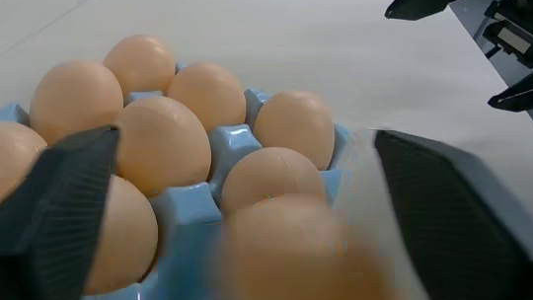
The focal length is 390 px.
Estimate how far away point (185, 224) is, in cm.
14.4
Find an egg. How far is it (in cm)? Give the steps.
Location: (77, 97)
Endpoints: (29, 113), (117, 83)
Span in pixels = √((117 - 29)² + (113 - 83)²) = 93 px
Actual span ≈ 4.4 cm
Distance from the camera = focal length · actual span / span in pixels = 390 · 4.4 / 93 = 18.5 cm
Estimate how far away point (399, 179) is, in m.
0.09
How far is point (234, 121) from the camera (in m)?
0.20
